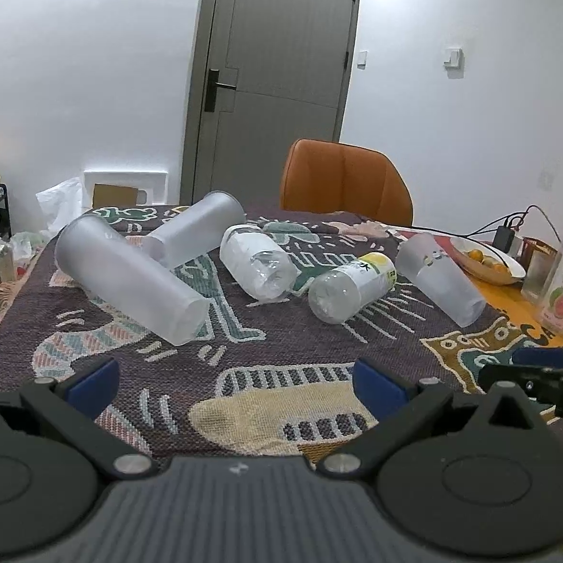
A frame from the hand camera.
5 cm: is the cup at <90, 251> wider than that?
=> Yes
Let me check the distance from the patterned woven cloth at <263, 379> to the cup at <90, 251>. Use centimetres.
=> 22.6 cm
